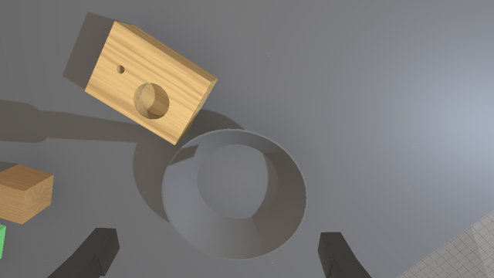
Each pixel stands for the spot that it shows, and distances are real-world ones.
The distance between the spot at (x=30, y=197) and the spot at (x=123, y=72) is 148 millimetres.
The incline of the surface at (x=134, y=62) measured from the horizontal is 0°.
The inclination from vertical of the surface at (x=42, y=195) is 0°.
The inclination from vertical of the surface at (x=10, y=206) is 90°.
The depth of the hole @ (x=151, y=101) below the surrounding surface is 14 millimetres.
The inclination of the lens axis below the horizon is 73°.
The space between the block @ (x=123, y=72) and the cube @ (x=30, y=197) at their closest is 107 millimetres.
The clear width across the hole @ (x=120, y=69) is 6 millimetres.
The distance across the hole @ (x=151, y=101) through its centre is 27 millimetres.
